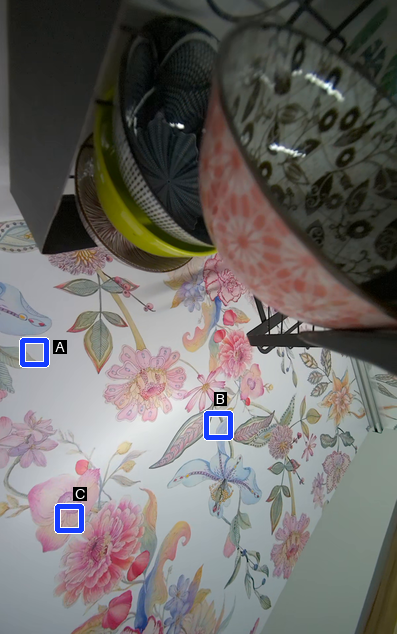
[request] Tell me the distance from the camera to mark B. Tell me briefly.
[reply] Approximately 19.3 inches.
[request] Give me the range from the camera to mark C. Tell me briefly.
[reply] Maybe 12.7 inches.
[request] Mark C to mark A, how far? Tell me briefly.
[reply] Approximately 9.7 inches.
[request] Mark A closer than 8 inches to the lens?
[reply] no
